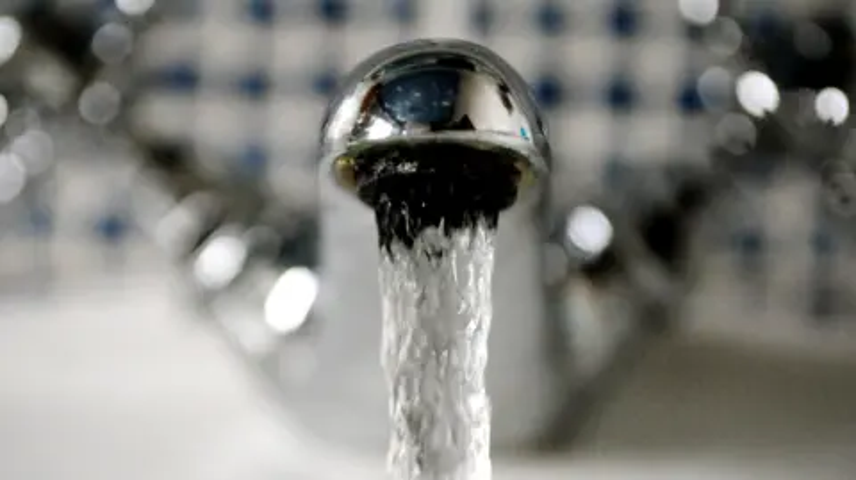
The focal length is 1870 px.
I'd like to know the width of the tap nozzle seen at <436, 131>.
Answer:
Looks like 3.0 cm.
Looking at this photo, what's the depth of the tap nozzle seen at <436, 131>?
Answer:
That's 24.5 cm.
